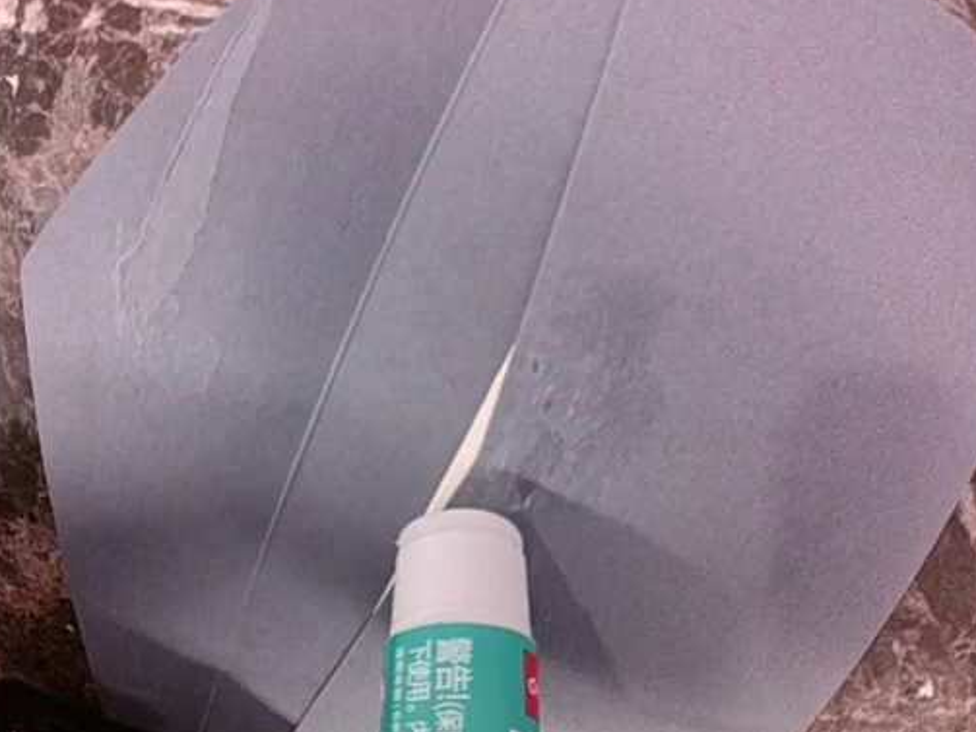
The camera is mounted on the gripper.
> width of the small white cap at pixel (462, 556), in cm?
2.0 cm
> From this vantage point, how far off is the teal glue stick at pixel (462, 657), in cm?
8.7 cm
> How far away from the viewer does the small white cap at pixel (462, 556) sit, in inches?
3.8 in
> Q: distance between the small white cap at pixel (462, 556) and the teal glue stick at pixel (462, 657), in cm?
1.6 cm
